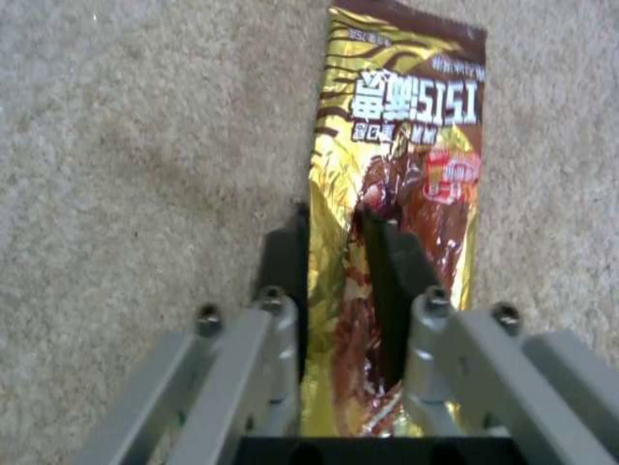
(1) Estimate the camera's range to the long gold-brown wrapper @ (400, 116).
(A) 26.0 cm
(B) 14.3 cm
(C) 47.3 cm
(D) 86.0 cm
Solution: B
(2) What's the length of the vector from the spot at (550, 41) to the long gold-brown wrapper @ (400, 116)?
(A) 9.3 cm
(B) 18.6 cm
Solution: A
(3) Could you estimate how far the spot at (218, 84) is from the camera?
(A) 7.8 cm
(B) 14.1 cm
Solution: B
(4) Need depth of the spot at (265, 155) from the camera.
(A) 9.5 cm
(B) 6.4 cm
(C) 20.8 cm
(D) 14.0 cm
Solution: D
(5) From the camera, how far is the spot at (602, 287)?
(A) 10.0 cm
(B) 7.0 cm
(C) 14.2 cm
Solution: C
